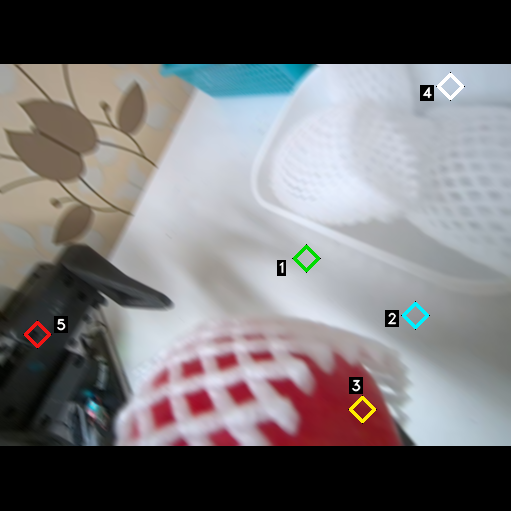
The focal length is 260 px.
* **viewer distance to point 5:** 18.6 cm
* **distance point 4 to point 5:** 36.4 cm
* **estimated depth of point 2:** 19.9 cm
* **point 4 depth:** 21.0 cm
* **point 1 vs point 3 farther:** point 1
